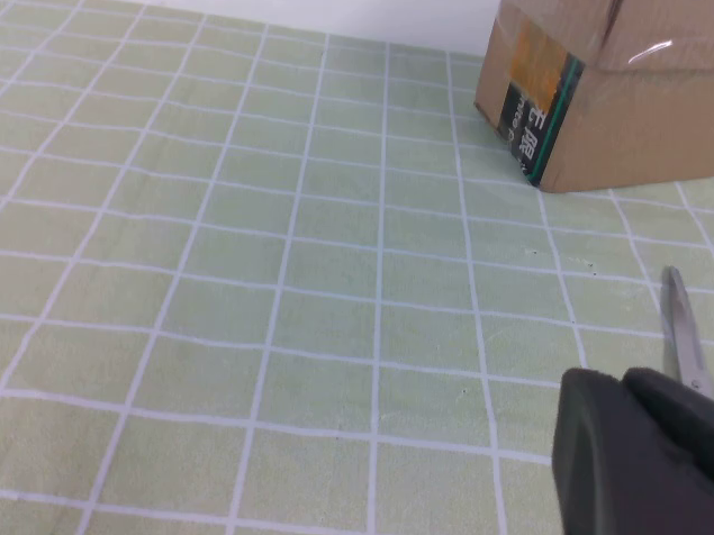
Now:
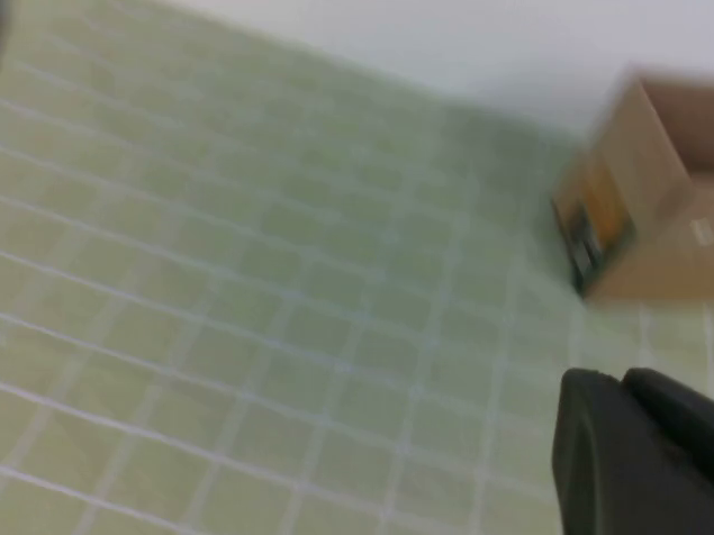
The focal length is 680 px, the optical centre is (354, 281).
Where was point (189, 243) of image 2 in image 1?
[59, 188]
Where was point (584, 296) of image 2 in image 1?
[537, 181]
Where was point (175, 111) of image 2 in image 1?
[30, 75]
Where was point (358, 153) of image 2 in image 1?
[254, 91]
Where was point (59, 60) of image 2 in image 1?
out of view
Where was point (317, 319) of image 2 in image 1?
[236, 242]
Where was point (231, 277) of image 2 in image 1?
[118, 214]
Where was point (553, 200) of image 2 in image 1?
[480, 109]
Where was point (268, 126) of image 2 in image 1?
[143, 78]
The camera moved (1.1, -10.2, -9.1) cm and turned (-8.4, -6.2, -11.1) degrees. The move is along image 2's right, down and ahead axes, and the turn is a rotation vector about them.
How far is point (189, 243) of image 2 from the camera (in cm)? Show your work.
In image 1: (59, 188)
Lens distortion: small
Corrected for the turn = (59, 188) rotated by (8.4, 6.2, 11.1) degrees = (166, 41)
Shift in y = 41 - 243 = -202 px
Pixels from centre = 41 - 281 = -240 px
Depth = (focal length * move down - pixels from centre * move ahead) / shift = (680 * (-10.2) - (-240) * (-9.1)) / (-202) = (-6936 - 2184) / (-202) = -9120 / (-202) = 45.1 cm
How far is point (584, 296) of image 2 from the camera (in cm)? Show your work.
In image 1: (537, 181)
Lens distortion: small
Corrected for the turn = (537, 181) rotated by (8.4, 6.2, 11.1) degrees = (652, 119)
Shift in y = 119 - 296 = -177 px
Pixels from centre = 119 - 281 = -162 px
Depth = (focal length * move down - pixels from centre * move ahead) / shift = (680 * (-10.2) - (-162) * (-9.1)) / (-177) = (-6936 - 1474.2) / (-177) = -8410.2 / (-177) = 47.5 cm
